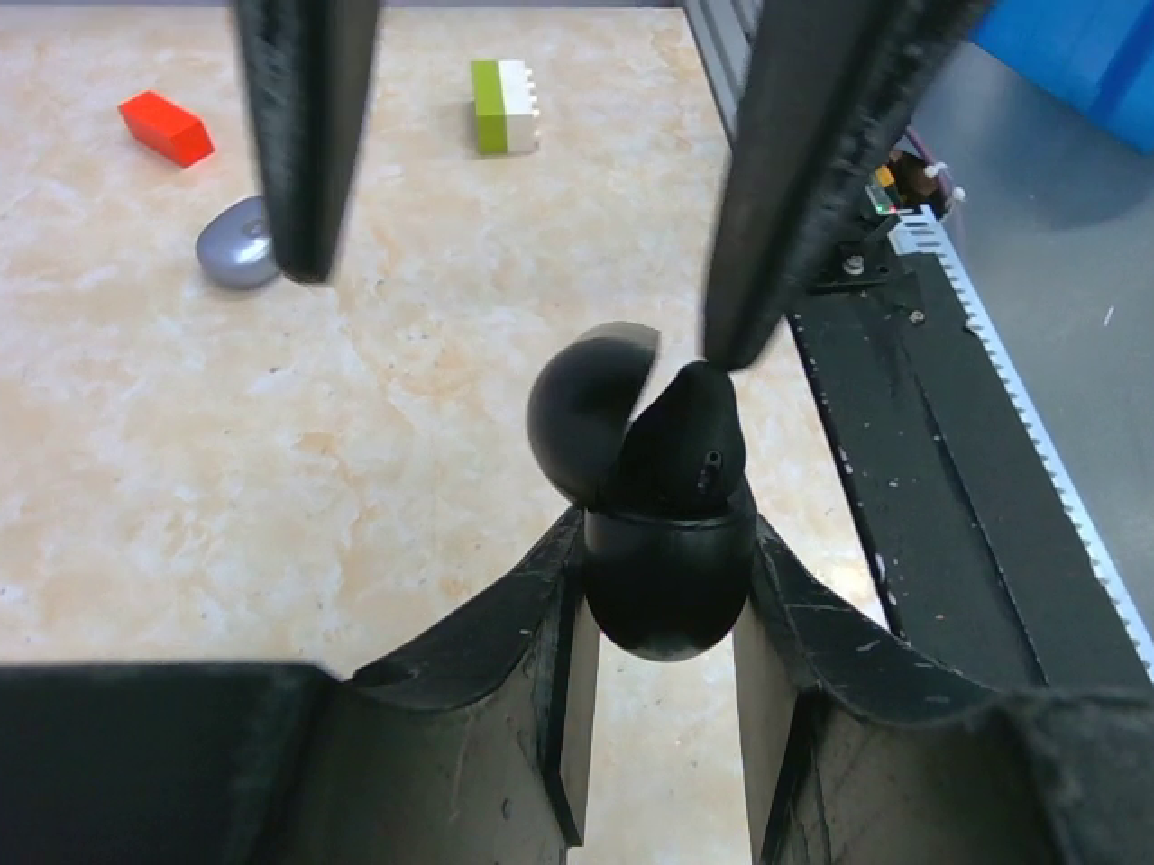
With the green-and-white brick at 500,76 as the reference, is the red block at 164,127 to its left or right in the image?
Answer: Left.
Would the gripper, opening to 2 centimetres, be wide enough for the green-and-white brick at 500,76? (yes/no)
Answer: No.
